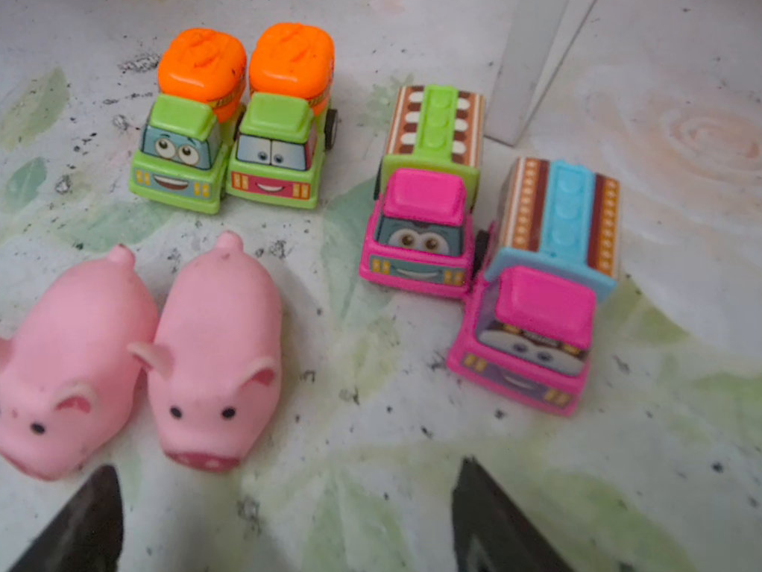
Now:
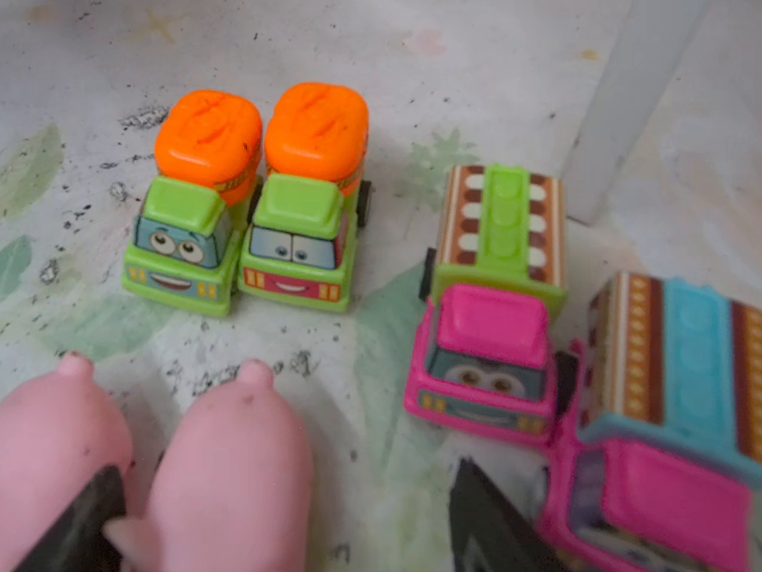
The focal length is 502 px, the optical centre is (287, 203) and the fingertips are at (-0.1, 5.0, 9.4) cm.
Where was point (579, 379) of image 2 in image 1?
[490, 243]
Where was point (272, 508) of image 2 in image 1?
[256, 323]
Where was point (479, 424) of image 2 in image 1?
[415, 281]
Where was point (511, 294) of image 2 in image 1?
[438, 174]
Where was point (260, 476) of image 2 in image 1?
[246, 303]
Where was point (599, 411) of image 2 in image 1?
[496, 250]
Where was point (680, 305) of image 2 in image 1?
[559, 177]
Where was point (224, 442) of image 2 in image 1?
[210, 284]
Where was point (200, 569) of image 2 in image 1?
[202, 367]
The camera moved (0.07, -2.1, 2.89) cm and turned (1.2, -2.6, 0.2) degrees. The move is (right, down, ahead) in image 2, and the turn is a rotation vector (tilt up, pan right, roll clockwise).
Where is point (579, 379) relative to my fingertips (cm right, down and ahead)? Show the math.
In image 1: (490, 243)
Lens distortion: small
Without the rotation = (490, 243) rotated by (-1.2, 2.6, -0.2) degrees = (518, 254)
Parallax in y = 254 - 379 = -125 px
Pixels from centre = 254 - 203 = 51 px
Depth = (focal length * move down - pixels from centre * move ahead) / parallax = (502 * (-2.1) - 51 * 2.89) / (-125) = (-1054.2 - 147.39) / (-125) = -1201.59 / (-125) = 9.6 cm
Right of the camera ≈ 5.6 cm
Down from the camera ≈ 3.1 cm
From the fingertips = (right, down, depth) - fingertips = (5.6, 3.1, 9.6) - (-0.1, 5.0, 9.4) = (5.7, -1.9, 0.2) cm
If I closed now, would that point be between the fingertips? no
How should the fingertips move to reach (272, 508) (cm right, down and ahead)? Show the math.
In image 1: (256, 323)
Lens distortion: small
Without the rotation = (256, 323) rotated by (-1.2, 2.6, -0.2) degrees = (279, 334)
Parallax in y = 334 - 508 = -174 px
Pixels from centre = 334 - 203 = 131 px
Depth = (focal length * move down - pixels from centre * move ahead) / parallax = (502 * (-2.1) - 131 * 2.89) / (-174) = (-1054.2 - 378.59) / (-174) = -1432.79 / (-174) = 8.2 cm
Right of the camera ≈ -0.2 cm
Down from the camera ≈ 4.7 cm
From the fingertips = (right, down, depth) - fingertips = (-0.2, 4.7, 8.2) - (-0.1, 5.0, 9.4) = (-0.1, -0.3, -1.2) cm
If I closed now, would that point be between the fingertips? yes
